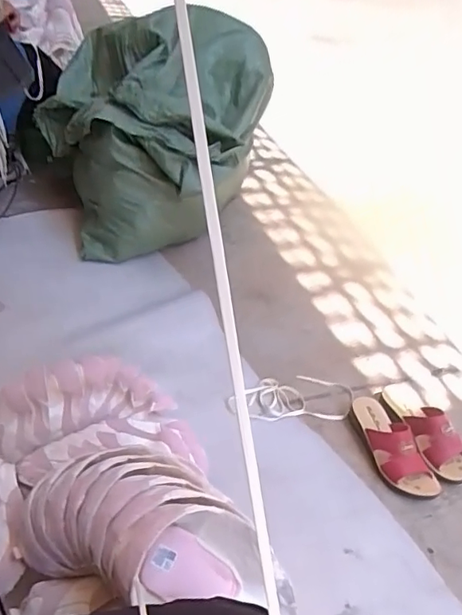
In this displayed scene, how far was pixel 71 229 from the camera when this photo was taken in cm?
140.5

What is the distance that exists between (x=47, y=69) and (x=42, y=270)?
55.4cm

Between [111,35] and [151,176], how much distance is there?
1.407ft

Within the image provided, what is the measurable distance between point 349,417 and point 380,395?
98mm

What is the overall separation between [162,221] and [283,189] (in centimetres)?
59.6

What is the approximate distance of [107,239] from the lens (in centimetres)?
132.8

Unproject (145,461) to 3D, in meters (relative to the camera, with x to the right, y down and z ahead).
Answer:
(-0.107, 0.193, 0.645)

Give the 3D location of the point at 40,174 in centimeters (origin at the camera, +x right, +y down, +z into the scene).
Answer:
(-56.5, -38.6, 160.9)

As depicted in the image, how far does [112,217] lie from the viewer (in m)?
1.330

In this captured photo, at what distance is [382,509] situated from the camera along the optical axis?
90.5cm

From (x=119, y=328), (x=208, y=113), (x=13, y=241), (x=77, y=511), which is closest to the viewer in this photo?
(x=77, y=511)

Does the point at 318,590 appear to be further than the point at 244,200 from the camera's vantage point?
No

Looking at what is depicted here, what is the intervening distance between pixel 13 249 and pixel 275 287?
0.689m

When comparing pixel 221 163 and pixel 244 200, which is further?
pixel 244 200

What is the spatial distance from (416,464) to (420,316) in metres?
0.478

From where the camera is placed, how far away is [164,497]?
578mm

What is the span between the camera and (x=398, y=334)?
1.255 m

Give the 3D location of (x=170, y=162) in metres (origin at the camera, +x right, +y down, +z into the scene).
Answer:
(-0.134, -0.307, 1.198)

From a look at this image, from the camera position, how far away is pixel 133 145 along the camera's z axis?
1.213m

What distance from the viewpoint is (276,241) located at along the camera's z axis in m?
1.507

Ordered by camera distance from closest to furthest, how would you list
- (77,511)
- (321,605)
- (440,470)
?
(77,511), (321,605), (440,470)

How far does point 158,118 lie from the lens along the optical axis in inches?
48.27
